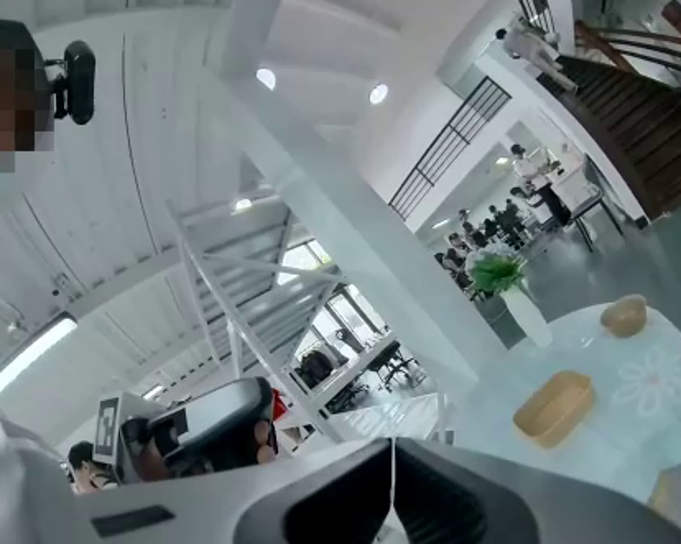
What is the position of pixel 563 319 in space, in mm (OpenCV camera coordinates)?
(688, 128, 572)

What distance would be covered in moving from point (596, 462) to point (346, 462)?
42.9 centimetres

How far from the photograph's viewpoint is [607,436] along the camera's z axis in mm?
189

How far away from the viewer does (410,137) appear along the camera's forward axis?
5.712m

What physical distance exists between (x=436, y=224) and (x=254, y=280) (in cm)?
517.8

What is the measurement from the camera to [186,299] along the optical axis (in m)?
2.880

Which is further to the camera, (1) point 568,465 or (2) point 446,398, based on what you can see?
(2) point 446,398

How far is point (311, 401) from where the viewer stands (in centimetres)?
73.1

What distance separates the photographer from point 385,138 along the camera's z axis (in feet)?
19.003

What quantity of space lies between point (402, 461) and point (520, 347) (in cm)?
82.6

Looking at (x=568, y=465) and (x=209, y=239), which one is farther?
(x=209, y=239)

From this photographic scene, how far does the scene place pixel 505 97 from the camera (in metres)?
3.895

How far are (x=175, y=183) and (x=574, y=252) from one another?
3.949 m

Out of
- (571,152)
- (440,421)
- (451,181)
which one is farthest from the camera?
(451,181)

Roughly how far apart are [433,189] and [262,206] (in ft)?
18.105

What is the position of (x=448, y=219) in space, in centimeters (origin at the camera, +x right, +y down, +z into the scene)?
(257.1, -135.2, 569.8)

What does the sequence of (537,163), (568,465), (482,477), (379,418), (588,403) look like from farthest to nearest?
(537,163)
(379,418)
(588,403)
(568,465)
(482,477)

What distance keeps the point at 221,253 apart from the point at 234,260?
401 millimetres

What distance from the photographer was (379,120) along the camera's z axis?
5.549 meters

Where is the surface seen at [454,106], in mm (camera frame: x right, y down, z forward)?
(2345, -3821, 4774)

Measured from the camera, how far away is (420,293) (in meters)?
0.816

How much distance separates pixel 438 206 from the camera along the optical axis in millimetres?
5767

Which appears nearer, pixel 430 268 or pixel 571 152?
pixel 430 268
